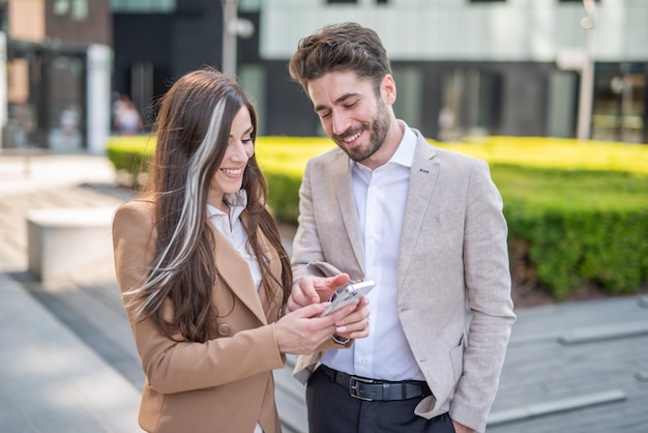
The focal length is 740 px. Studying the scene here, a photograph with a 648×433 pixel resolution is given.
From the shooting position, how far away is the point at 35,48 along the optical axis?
23.1m

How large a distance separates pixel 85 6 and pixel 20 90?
29.0ft

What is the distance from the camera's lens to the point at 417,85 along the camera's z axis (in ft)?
96.1

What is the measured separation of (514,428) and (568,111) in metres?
25.5

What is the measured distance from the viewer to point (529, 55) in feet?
91.3

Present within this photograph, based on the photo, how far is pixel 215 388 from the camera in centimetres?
208

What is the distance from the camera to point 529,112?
28.3 m

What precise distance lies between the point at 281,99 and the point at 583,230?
2396 centimetres

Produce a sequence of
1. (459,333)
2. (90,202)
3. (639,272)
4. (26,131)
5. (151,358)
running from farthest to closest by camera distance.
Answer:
(26,131) > (90,202) > (639,272) > (459,333) > (151,358)

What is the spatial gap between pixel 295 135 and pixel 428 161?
2822cm

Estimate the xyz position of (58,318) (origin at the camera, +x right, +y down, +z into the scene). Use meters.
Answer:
(-2.46, 0.94, 6.80)

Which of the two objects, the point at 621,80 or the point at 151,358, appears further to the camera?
the point at 621,80

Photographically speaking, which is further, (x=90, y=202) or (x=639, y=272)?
(x=90, y=202)

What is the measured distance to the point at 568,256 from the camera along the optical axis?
277 inches

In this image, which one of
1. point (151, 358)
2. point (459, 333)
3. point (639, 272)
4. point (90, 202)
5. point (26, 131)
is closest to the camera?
point (151, 358)

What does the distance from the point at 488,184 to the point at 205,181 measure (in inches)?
36.1

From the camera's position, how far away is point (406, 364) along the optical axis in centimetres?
237

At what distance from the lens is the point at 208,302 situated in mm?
1992

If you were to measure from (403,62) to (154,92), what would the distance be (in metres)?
11.6

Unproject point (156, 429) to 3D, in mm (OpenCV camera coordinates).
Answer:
(-467, 595, 2057)

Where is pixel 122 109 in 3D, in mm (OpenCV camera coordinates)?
(-7873, -4190, 28766)

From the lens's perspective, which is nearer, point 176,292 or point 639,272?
point 176,292

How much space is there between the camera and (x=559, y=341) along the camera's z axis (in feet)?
19.6
